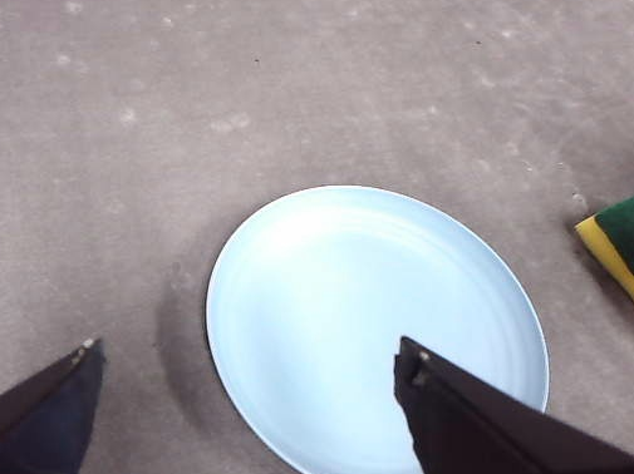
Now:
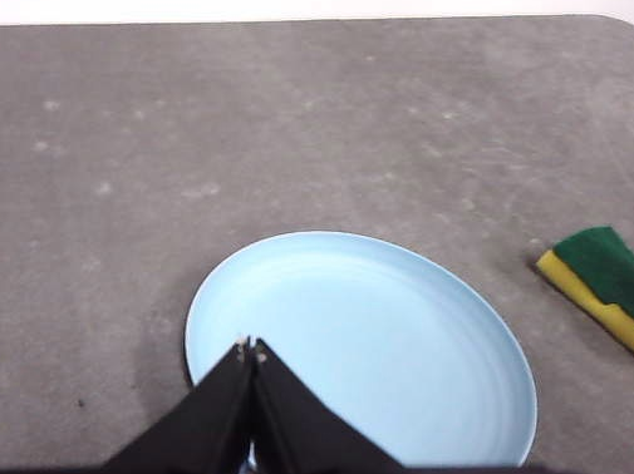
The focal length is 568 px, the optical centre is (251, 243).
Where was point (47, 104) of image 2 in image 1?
[69, 6]
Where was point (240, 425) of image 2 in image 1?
on the gripper
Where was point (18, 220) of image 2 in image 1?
[40, 151]
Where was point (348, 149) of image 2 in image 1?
[391, 75]
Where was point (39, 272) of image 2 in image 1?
[63, 214]
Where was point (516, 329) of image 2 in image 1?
[541, 299]
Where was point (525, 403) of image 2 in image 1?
[537, 387]
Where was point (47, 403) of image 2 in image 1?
hidden
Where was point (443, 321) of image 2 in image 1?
[467, 290]
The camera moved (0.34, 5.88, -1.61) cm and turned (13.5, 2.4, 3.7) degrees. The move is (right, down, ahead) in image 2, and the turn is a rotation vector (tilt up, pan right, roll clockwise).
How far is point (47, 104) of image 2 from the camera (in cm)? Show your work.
Same point in image 1: (69, 6)
Lens distortion: small
Without the rotation = (69, 6) rotated by (-13.5, -2.4, -3.7) degrees = (45, 161)
Shift in y = 161 − 104 = 57 px
Pixels from centre = 161 − 243 = -82 px
Depth = (focal length × move down − pixels from centre × move ahead) ÷ shift = (568 × 5.88 − (-82) × (-1.61)) ÷ 57 = (3339.84 − 132.02) ÷ 57 = 3207.82 ÷ 57 = 56.3 cm
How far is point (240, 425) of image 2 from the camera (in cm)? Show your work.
Same point in image 1: it moves with the camera, so can't triangulate
Estimated depth ≈ 10.4 cm
